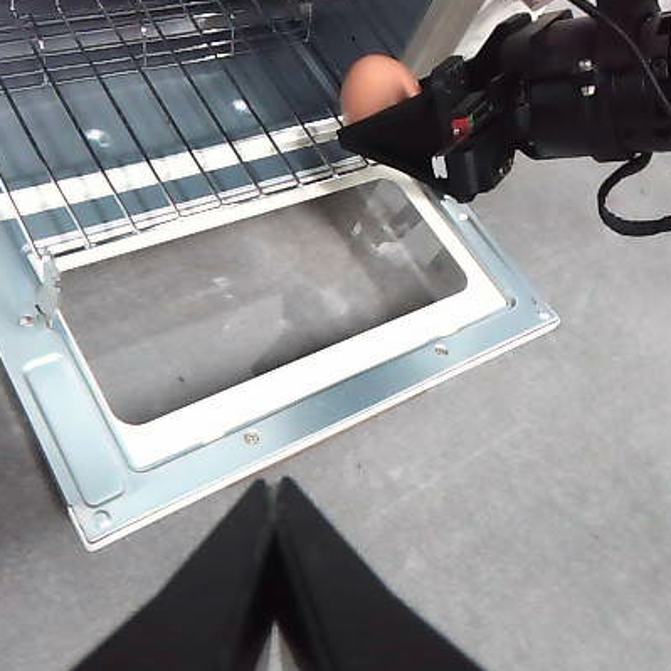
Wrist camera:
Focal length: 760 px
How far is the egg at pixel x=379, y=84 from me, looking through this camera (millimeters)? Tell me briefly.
The egg at pixel x=379, y=84 sits 422 millimeters from the camera.
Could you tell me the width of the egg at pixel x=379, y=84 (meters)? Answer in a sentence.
The real-world width of the egg at pixel x=379, y=84 is close to 0.041 meters.
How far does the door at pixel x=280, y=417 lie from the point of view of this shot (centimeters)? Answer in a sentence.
Seen from the camera, the door at pixel x=280, y=417 lies at a depth of 37.0 centimeters.
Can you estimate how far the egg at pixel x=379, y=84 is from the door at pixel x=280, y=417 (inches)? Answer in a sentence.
The vector from the door at pixel x=280, y=417 to the egg at pixel x=379, y=84 has a length of 7.6 inches.
